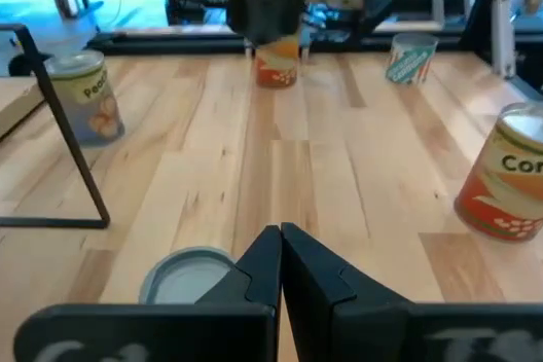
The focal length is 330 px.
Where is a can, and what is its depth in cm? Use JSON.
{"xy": [77, 69], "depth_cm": 36.3}
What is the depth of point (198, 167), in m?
0.383
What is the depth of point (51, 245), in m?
0.303
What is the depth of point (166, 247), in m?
0.297
